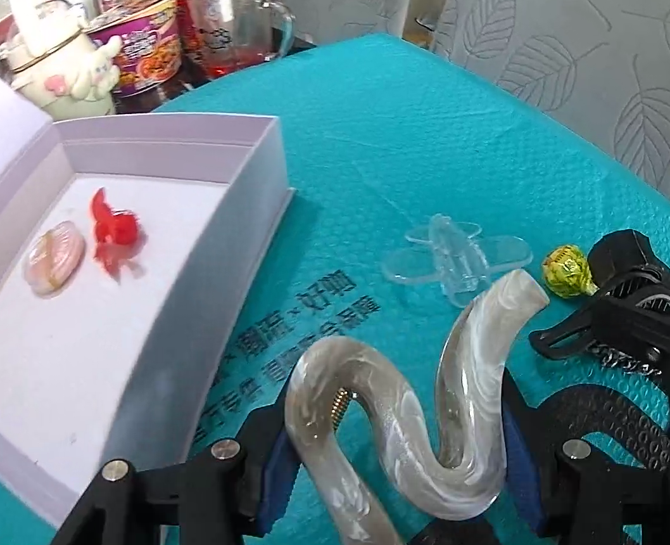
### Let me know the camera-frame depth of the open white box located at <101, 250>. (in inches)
8.8

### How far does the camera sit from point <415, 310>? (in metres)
0.190

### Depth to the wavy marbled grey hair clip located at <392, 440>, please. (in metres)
0.092

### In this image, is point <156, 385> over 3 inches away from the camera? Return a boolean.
true

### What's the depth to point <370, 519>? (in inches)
3.2

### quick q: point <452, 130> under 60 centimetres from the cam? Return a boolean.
true

